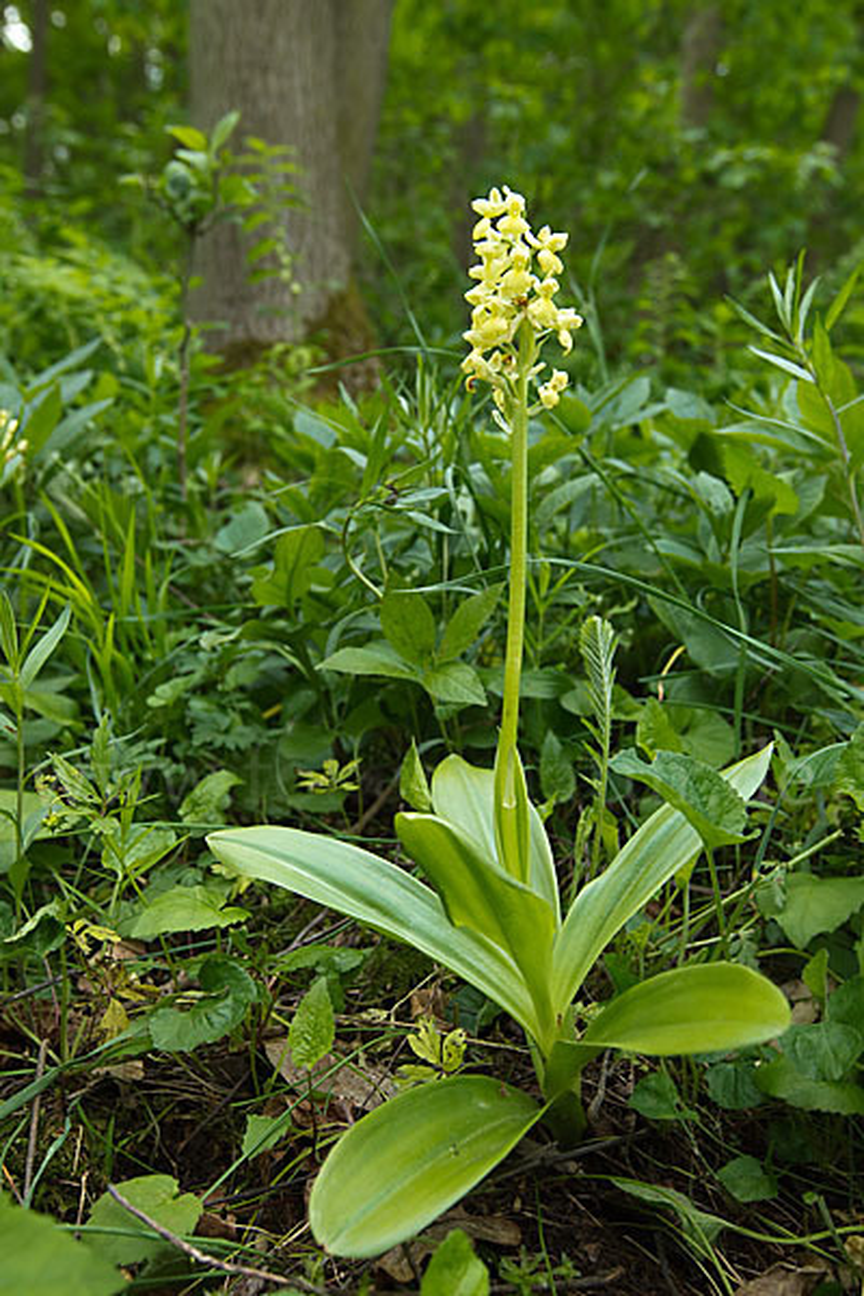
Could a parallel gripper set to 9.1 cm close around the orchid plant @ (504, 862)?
no

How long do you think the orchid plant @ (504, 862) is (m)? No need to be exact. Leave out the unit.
0.32

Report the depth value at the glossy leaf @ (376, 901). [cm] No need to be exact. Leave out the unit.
45

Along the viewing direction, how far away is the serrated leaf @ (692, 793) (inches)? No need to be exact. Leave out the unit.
17

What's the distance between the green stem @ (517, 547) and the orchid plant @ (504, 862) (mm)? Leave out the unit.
103

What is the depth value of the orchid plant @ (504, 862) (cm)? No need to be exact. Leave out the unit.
46

